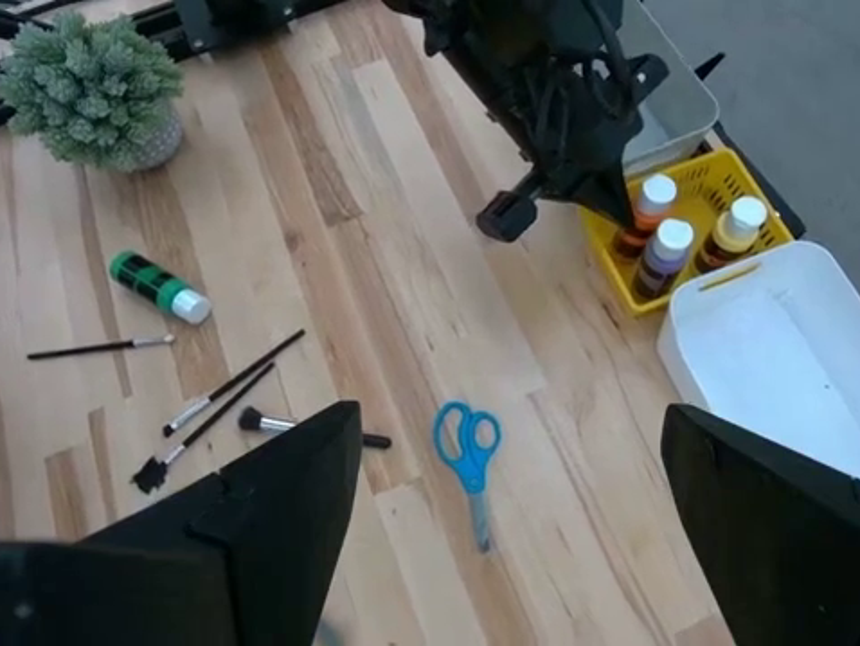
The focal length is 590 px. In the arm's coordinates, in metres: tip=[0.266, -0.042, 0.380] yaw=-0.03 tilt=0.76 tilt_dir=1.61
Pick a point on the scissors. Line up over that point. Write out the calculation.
Scissors: pixel (468, 461)
Going straight down, the gripper lands at: (502, 538)
Offset right in the image ~ -0.027 m
Offset up in the image ~ 0.060 m
Image right, in the arm's axes = (cos(yaw), sin(yaw)) = (cos(-0.03), sin(-0.03)) = (1.000, -0.030)
Image up, in the arm's axes = (-sin(yaw), cos(yaw)) = (0.030, 1.000)
Move = offset right * image right + offset up * image up = -0.027 * (1.000, -0.030) + 0.060 * (0.030, 1.000) = (-0.025, 0.061) m
New position = tip + move = (0.266, -0.042) + (-0.025, 0.061) = (0.241, 0.019) m
Length of the move = sqrt((-0.025)**2 + 0.061**2) = 0.066 m
Already lined up (within 0.02 m)? 0.066 >= 0.02, so no
